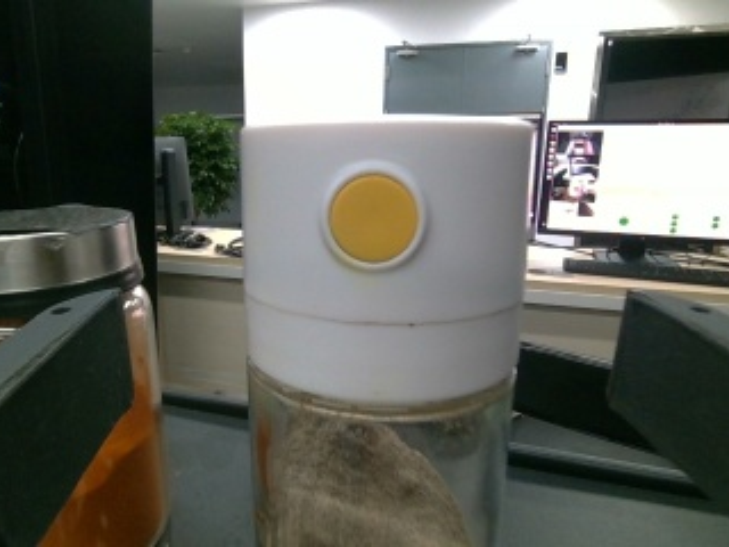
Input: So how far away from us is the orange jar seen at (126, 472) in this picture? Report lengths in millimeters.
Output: About 150 mm.
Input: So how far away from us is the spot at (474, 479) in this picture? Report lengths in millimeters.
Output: About 106 mm.
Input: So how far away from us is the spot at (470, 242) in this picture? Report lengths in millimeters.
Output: About 92 mm.
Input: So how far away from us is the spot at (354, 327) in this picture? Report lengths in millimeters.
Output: About 92 mm.
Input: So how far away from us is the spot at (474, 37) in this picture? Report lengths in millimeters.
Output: About 3925 mm.
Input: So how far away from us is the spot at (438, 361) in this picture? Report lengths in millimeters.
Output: About 95 mm.
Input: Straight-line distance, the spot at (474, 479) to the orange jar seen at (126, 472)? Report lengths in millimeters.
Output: About 109 mm.
